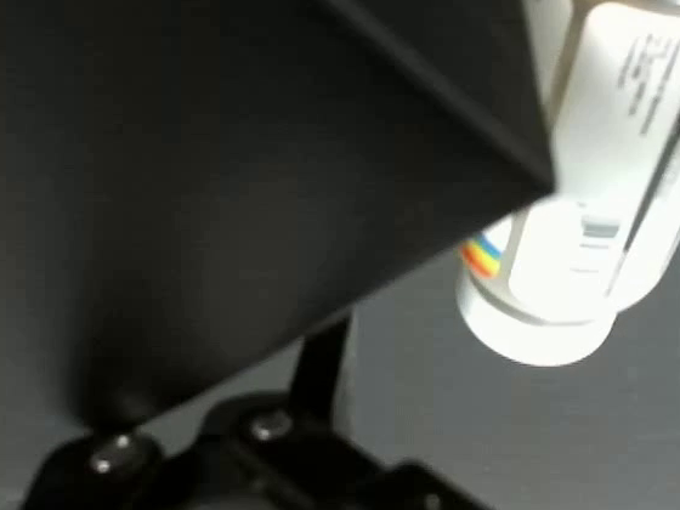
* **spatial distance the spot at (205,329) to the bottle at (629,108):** 8 centimeters
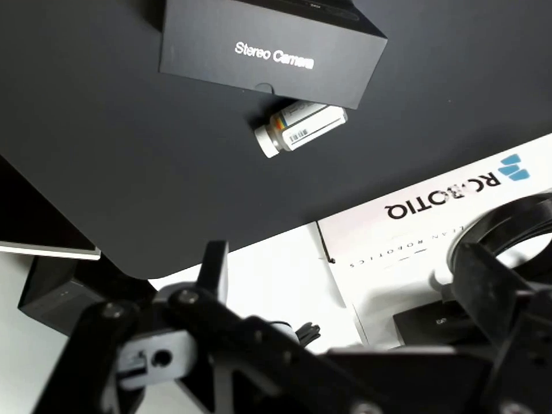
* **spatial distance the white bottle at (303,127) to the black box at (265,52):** 14 centimeters
